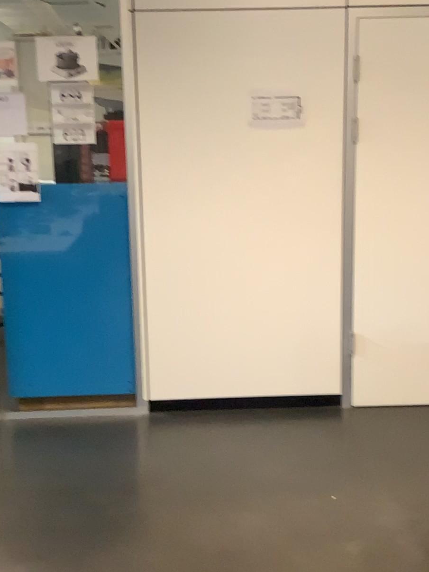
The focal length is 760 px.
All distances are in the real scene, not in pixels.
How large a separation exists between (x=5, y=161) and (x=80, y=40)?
72 cm

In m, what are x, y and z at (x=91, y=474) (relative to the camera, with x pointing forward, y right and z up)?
(3.36, -0.55, -0.83)

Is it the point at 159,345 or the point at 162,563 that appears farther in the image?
the point at 159,345

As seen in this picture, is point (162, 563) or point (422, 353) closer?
point (162, 563)

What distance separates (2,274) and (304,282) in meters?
1.60

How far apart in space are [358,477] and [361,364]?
0.95 meters

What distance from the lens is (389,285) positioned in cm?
405

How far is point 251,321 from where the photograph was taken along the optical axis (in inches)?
159

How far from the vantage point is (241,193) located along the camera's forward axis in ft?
12.8

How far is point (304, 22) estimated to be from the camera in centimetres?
375

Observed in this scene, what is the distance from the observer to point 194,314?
4029 millimetres

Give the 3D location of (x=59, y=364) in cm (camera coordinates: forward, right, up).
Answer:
(408, -84, -42)

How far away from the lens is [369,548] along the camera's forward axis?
272cm

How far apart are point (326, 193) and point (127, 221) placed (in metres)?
1.05

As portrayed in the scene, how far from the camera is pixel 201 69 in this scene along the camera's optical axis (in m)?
3.78

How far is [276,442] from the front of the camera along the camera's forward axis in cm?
368

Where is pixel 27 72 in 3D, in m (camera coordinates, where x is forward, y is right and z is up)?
(3.76, -0.93, 1.07)

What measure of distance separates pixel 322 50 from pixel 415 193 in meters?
0.88

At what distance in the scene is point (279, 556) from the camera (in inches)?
105

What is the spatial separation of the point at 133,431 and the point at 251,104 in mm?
1764
